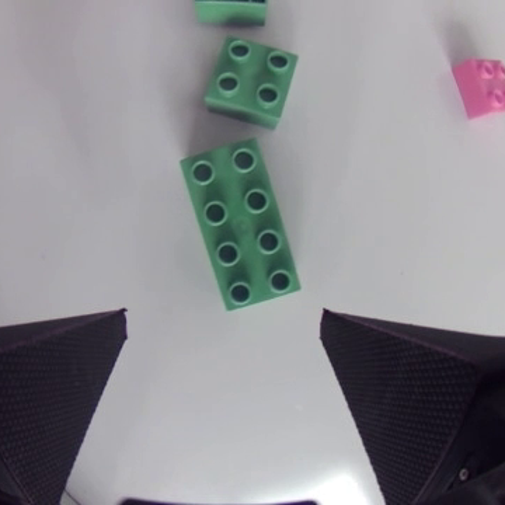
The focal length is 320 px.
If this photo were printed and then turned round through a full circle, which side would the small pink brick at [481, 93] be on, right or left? right
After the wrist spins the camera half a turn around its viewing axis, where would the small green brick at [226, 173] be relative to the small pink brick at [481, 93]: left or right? right
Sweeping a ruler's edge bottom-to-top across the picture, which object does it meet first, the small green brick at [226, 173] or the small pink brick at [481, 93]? the small green brick
